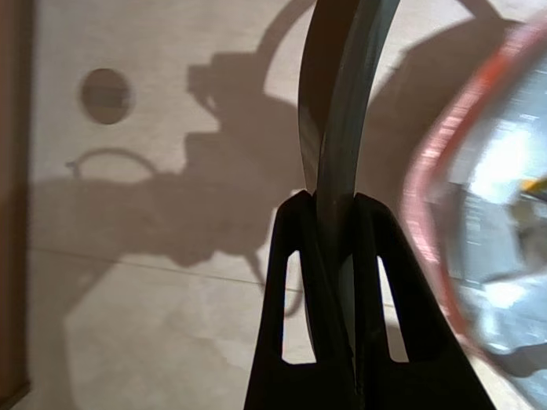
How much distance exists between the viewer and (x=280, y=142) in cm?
55.1

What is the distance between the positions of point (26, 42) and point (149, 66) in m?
0.13

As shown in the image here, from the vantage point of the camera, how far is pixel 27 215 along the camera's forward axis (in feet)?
1.92

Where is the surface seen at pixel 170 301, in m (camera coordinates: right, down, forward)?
(-0.121, 0.112, 0.589)

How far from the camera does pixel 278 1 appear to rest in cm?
53.8

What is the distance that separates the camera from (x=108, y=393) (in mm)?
616

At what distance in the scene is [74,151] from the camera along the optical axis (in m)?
0.57

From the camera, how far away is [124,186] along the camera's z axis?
572 mm

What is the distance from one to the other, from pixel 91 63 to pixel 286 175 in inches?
9.45

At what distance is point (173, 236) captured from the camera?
57.7 cm

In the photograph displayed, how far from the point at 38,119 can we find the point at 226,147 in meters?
0.21

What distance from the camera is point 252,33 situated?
0.54 meters

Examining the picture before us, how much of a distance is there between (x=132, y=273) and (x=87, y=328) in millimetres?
91

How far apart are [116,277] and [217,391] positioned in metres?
0.18

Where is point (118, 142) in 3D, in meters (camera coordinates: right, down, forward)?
(-0.171, -0.068, 0.565)

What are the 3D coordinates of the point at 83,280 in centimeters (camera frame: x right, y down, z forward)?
(-22.2, 8.8, 59.4)

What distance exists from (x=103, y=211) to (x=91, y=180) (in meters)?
0.04

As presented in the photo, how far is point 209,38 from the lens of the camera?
0.55 m
